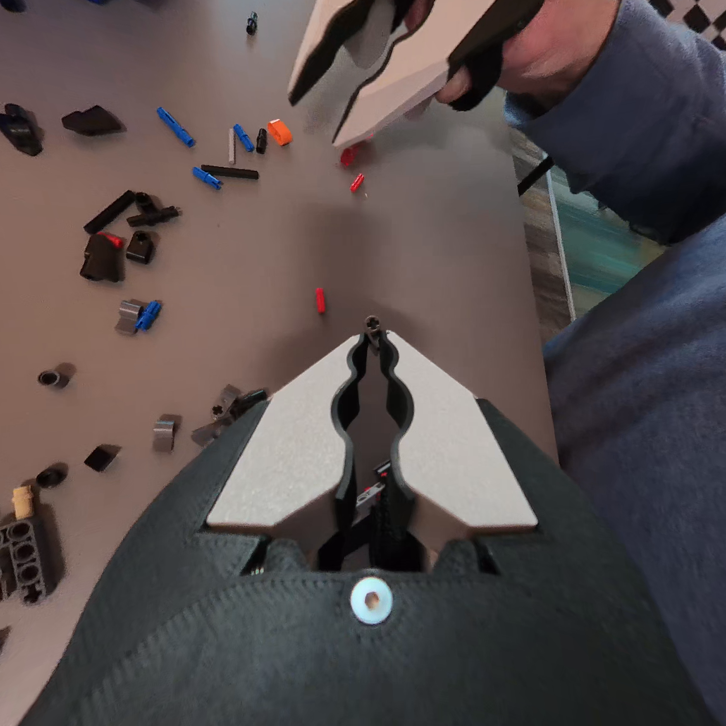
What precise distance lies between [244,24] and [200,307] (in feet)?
0.716

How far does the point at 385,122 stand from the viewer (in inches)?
6.92

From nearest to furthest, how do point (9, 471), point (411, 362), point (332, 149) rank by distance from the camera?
point (411, 362) < point (9, 471) < point (332, 149)

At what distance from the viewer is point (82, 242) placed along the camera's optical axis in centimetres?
16.9

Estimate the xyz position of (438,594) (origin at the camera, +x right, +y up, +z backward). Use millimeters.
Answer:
(12, -35, -49)

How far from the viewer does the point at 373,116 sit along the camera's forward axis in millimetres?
171

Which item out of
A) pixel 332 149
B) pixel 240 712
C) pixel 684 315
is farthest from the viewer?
pixel 332 149

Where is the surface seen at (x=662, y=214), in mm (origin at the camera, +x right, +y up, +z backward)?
(270, 134, -293)

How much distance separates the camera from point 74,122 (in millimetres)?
176

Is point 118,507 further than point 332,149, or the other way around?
point 332,149

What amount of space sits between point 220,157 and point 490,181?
226 millimetres

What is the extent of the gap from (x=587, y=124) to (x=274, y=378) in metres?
0.283

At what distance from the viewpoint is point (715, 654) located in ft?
0.453

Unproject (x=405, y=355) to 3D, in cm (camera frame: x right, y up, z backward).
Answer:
(1.5, 0.2, -11.5)

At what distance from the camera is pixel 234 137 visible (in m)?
0.214

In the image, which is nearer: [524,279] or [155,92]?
[155,92]

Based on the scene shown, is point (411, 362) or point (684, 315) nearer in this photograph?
point (411, 362)

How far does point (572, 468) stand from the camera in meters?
0.228

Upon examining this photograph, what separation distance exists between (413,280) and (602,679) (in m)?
0.222

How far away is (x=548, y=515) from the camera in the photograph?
0.063 meters

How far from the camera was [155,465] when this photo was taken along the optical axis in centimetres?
15.5

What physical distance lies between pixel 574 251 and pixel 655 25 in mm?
2224

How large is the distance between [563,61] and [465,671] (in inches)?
12.05
